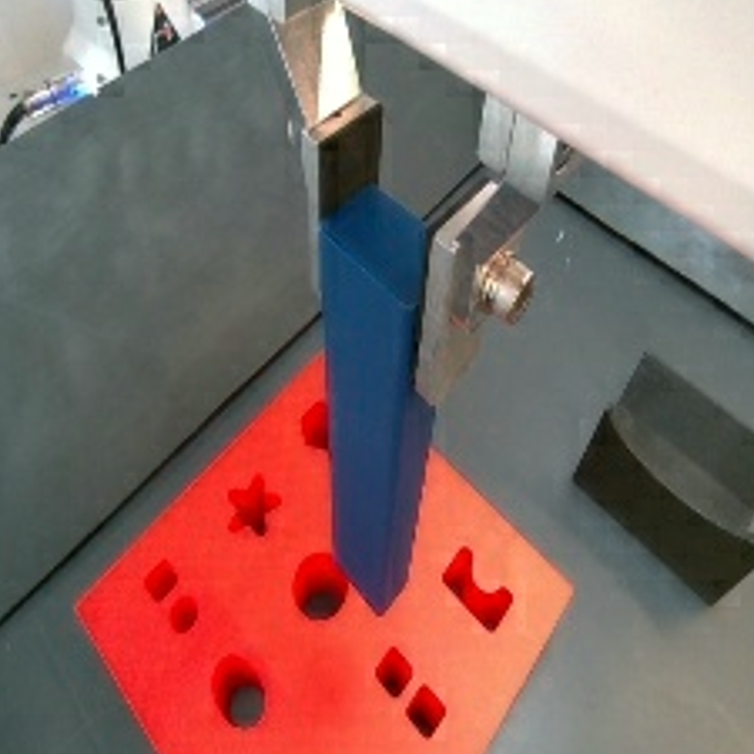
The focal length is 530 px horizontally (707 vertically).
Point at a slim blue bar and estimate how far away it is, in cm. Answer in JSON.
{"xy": [373, 249], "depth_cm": 13.2}
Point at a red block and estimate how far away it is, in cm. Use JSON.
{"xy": [249, 665], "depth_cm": 32.1}
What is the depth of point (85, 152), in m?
0.390
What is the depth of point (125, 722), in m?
0.349
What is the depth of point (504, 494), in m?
0.423
